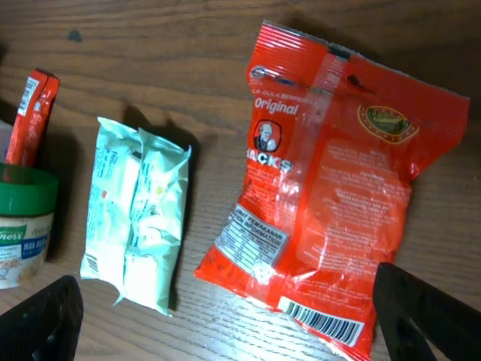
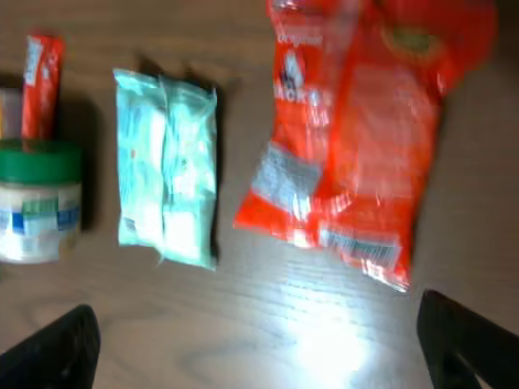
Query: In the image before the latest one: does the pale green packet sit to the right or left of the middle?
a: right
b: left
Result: b: left
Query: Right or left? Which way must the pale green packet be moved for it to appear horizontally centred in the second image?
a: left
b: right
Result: b: right
